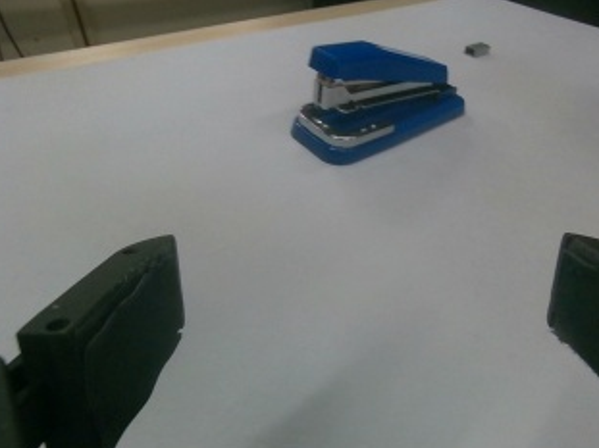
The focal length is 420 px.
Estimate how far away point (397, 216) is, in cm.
23.1
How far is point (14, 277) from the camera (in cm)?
18.6
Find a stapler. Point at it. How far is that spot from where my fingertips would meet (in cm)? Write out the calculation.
Where the fingertips would meet: at (357, 254), depth: about 11.4 cm
Stapler: at (386, 97), depth: about 27.9 cm
Forward = object depth - fingertip depth = 27.9 - 11.4 = 16.5 cm
Right of the fingertips: about 3.3 cm
Down from the fingertips: about -9.4 cm
Distance = sqrt(forward^2 + right^2 + down^2) = sqrt(16.5^2 + 3.3^2 + (-9.4)^2) = 19.3 cm
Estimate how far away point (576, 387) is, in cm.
16.3
